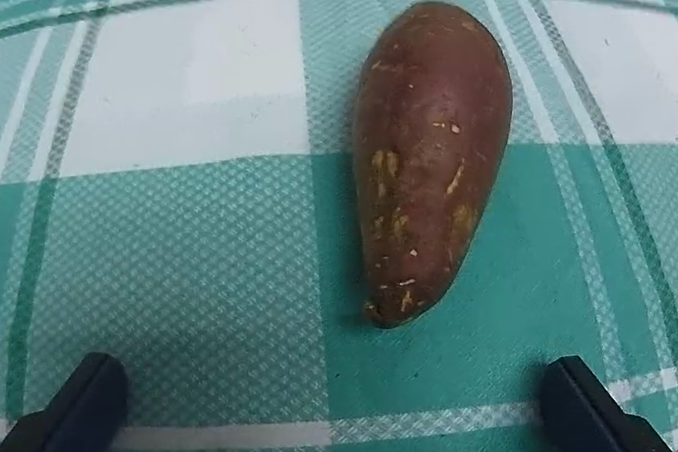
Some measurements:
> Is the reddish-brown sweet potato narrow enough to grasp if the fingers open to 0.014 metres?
No
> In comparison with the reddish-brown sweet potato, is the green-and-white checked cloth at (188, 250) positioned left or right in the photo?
Left
